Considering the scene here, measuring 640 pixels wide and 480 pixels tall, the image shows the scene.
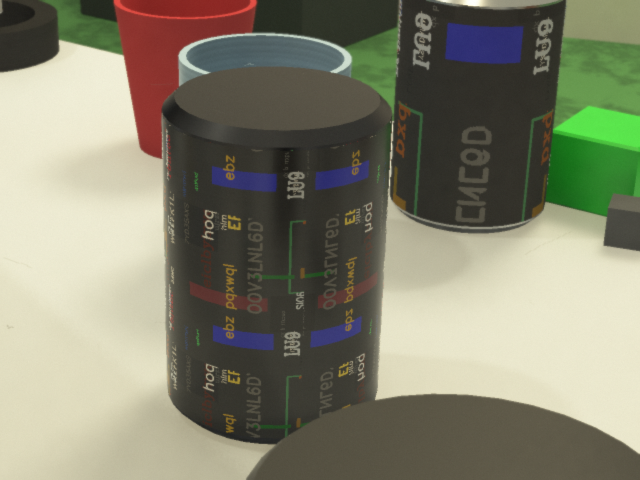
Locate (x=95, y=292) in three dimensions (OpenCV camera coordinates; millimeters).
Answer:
(-91, 21, 536)

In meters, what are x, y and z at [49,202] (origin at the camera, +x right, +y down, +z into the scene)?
(-0.127, -0.018, 0.621)

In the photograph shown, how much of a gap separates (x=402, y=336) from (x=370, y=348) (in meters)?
0.070

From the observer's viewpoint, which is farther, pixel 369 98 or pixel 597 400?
pixel 597 400

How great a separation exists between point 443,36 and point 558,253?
0.357ft

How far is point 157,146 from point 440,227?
0.530ft

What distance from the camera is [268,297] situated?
41.1 centimetres

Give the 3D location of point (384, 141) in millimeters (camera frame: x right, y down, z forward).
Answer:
(20, -31, 413)

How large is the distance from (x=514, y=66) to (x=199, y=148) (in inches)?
8.36

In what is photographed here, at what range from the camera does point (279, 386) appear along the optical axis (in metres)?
0.424

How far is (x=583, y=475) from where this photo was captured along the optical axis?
22.9 cm

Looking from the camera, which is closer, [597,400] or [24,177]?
[597,400]

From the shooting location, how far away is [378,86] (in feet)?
9.744

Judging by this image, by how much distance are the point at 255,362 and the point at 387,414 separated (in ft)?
0.585

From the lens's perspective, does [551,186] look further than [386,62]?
No

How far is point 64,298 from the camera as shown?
20.88 inches

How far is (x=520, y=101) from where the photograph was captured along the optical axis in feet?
1.889

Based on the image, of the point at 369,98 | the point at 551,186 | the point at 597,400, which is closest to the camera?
the point at 369,98

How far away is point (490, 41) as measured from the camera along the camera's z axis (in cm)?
56.1

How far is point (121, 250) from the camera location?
574 millimetres

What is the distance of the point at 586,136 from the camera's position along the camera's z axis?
0.616m

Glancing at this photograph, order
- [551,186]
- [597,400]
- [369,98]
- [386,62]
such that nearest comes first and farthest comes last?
[369,98] < [597,400] < [551,186] < [386,62]

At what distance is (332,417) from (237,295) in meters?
0.171
